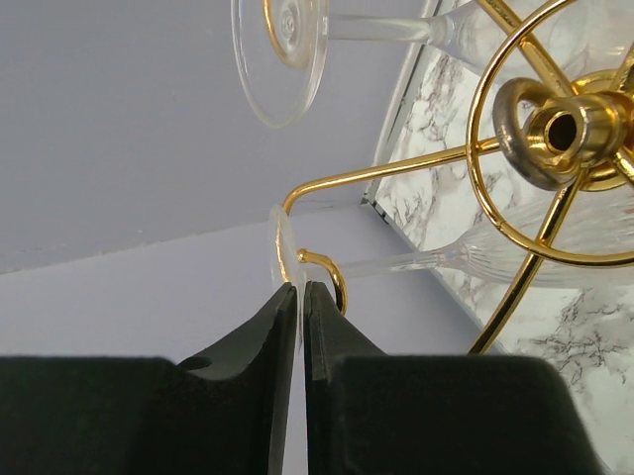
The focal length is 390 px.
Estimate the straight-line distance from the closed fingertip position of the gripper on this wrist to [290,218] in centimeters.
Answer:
51.1

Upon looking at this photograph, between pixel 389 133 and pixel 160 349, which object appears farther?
pixel 389 133

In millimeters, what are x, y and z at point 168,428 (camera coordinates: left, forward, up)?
(14, 36, -18)

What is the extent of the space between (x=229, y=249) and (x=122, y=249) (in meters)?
0.144

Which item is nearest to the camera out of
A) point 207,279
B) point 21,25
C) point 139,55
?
point 21,25

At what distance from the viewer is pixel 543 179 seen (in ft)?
0.249

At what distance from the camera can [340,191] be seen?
675mm

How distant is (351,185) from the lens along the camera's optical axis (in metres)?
0.698

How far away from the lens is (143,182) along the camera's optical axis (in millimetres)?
482

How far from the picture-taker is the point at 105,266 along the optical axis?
0.506 m

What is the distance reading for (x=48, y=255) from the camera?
18.87 inches

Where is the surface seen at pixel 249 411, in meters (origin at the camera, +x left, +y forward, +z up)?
(0.011, 0.057, -0.025)

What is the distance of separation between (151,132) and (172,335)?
0.239m

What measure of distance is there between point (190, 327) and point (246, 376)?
1.440 ft

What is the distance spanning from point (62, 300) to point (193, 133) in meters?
0.254

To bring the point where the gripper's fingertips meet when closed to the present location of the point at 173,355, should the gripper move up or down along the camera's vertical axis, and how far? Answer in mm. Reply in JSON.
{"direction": "down", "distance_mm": 110}

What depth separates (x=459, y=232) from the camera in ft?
1.693

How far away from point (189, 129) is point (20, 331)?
29.3 cm

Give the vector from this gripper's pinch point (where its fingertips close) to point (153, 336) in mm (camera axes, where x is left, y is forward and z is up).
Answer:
(188, 301, -91)

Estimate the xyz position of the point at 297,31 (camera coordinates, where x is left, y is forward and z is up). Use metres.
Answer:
(0.008, 0.133, 0.073)

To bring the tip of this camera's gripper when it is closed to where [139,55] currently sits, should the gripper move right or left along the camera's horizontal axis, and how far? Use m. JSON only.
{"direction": "left", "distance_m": 0.175}

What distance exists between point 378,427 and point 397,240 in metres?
0.626

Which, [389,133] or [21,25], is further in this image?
[389,133]

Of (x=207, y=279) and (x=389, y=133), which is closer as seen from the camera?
(x=207, y=279)

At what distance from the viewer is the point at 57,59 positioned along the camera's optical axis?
0.357 m

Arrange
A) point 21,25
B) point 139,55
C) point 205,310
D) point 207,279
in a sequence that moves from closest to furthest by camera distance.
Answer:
point 21,25 → point 139,55 → point 205,310 → point 207,279

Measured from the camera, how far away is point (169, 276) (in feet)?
1.692
